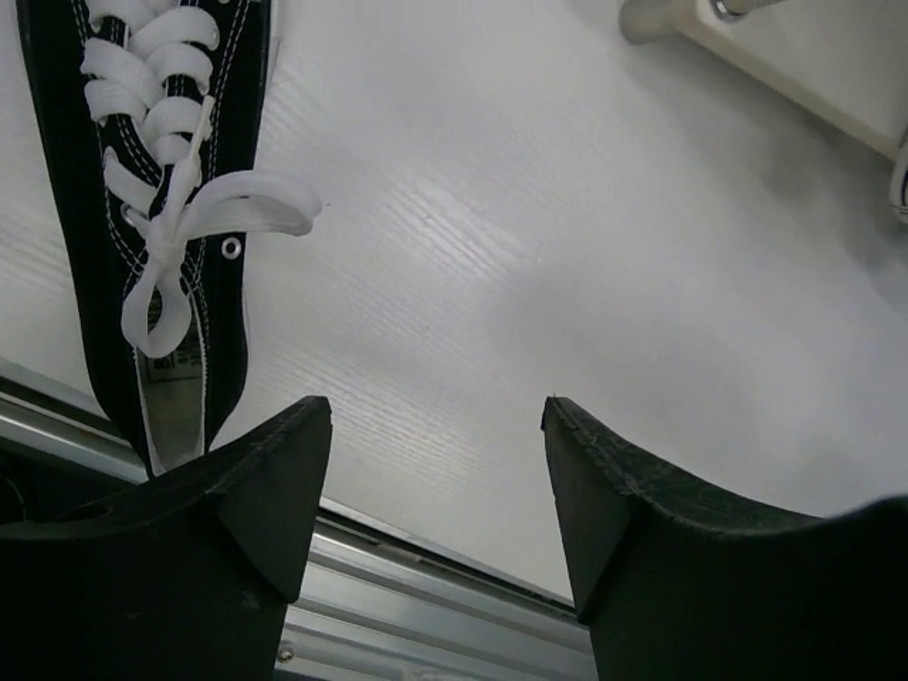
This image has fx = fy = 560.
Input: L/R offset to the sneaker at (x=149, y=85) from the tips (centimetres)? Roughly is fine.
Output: 9 to the left
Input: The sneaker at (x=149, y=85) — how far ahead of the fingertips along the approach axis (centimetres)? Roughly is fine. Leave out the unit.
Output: 9
